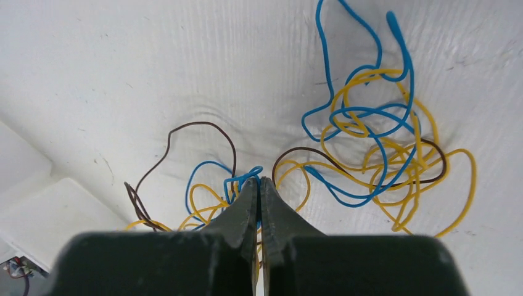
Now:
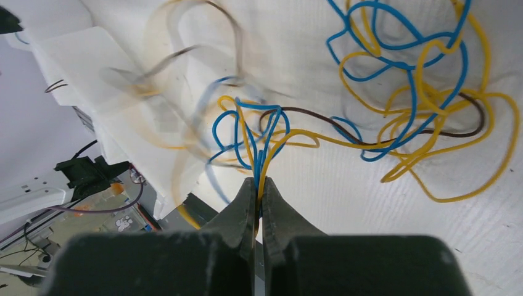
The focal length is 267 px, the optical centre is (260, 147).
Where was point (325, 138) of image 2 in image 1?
hidden
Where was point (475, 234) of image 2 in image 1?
hidden
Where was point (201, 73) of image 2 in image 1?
[127, 159]
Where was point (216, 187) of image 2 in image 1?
hidden
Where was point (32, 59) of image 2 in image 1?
out of view
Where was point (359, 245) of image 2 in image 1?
on the gripper
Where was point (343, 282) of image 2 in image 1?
on the gripper
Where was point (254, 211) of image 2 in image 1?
on the gripper
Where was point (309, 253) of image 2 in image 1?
on the gripper
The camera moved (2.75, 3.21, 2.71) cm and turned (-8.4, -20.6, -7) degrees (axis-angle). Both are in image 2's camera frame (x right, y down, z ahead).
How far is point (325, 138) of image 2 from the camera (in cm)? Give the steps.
Match in image 1: hidden, so can't triangulate
Depth ≈ 19.4 cm
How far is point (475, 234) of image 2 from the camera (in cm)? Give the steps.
Match in image 1: hidden, so can't triangulate
Depth ≈ 15.6 cm
